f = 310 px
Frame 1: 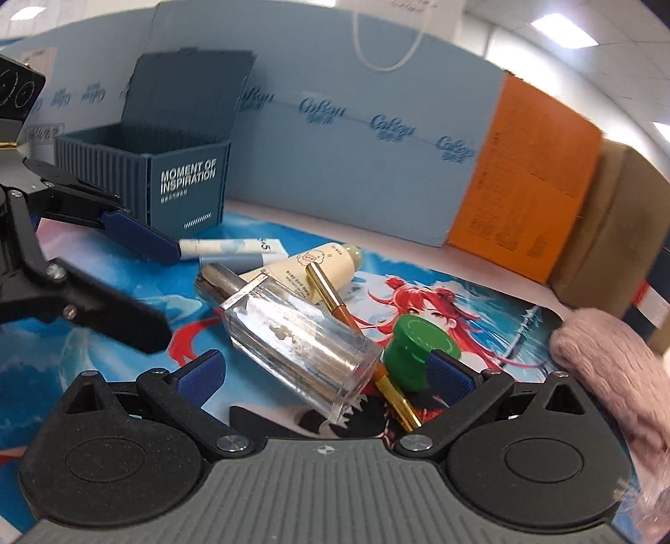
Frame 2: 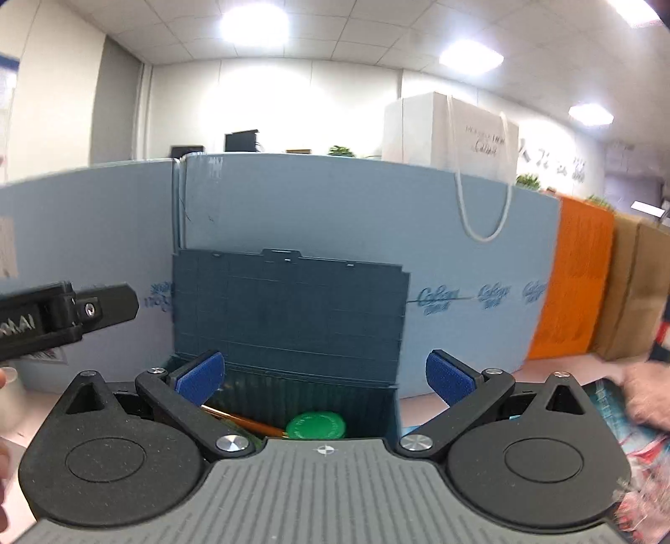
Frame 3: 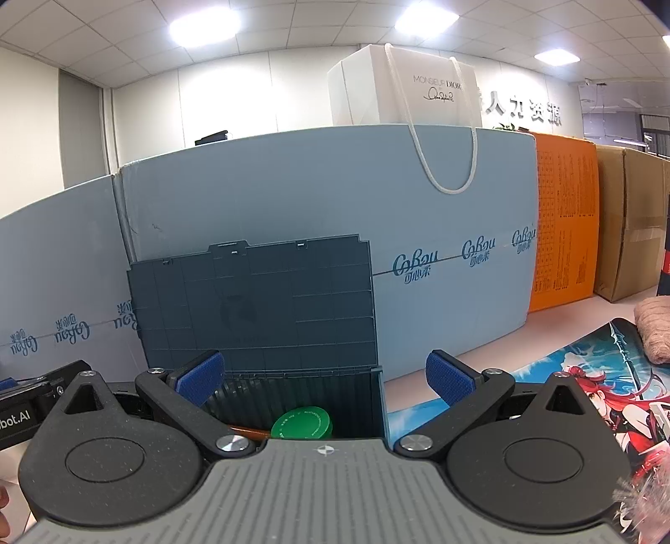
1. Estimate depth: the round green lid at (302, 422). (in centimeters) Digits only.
23.0
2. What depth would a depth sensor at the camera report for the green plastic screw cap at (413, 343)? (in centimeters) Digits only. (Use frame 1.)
17.8
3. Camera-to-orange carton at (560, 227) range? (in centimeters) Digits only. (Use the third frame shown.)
39.5
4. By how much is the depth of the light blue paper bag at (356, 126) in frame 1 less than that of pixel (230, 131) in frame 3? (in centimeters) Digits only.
310.1
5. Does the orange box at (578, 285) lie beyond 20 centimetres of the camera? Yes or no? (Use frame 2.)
Yes.
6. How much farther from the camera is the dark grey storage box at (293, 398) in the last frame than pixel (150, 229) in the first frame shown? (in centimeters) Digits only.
7.2
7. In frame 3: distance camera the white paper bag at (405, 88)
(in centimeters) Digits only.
27.1
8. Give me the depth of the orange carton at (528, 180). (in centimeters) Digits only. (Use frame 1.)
38.0
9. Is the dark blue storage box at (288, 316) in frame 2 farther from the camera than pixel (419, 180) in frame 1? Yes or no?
No.
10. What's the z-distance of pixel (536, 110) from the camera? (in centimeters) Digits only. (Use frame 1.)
32.9
